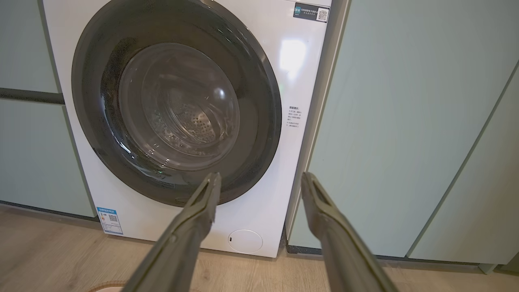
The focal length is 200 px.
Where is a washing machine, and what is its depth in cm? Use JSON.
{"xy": [186, 72], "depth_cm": 45.7}
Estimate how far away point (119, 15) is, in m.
0.384
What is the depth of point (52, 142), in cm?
54.1
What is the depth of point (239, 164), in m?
0.496
